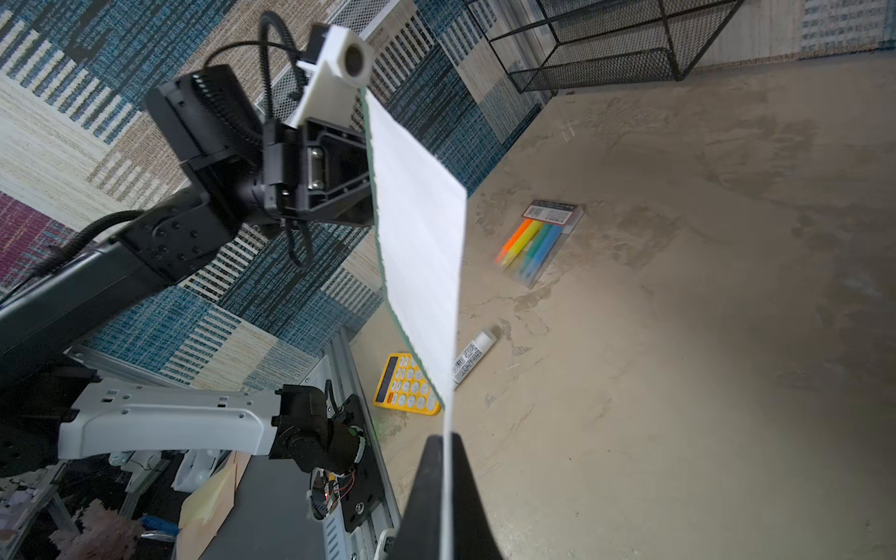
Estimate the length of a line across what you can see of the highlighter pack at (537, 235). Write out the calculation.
True span ≈ 13.2 cm
Edges: (509, 275), (561, 202)
Span in the image = √((561 - 509)² + (275 - 202)²) = 90 px
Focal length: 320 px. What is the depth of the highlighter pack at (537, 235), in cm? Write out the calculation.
Depth = focal length · true span / span in the image = 320 · 13.2 / 90 = 46.9 cm
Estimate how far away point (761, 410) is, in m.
0.243
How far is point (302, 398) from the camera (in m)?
0.449
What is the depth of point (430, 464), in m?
0.079
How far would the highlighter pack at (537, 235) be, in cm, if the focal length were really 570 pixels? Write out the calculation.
Depth = focal length · true span / span in the image = 570 · 13.2 / 90 = 83.6 cm
